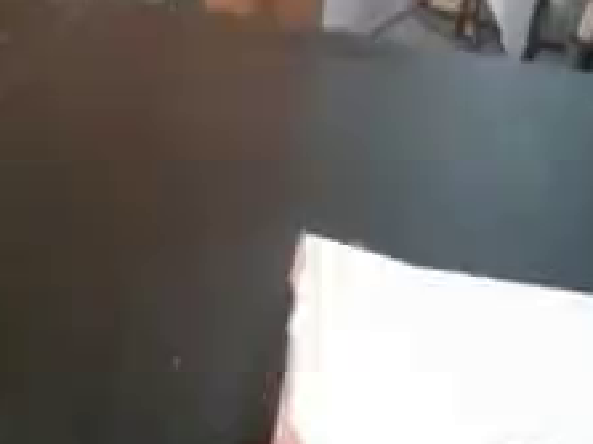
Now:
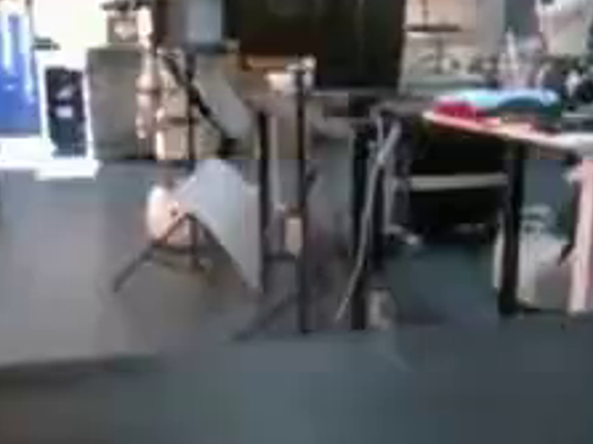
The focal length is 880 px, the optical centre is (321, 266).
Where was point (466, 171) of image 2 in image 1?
out of view
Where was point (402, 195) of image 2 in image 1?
out of view
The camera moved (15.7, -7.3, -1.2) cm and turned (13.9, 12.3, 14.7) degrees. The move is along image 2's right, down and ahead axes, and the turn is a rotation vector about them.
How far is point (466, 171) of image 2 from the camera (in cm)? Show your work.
Match in image 1: out of view, so can't triangulate
Estimated depth ~ 422.5 cm
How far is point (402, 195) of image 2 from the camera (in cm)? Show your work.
Match in image 1: out of view, so can't triangulate
Estimated depth ~ 406.5 cm
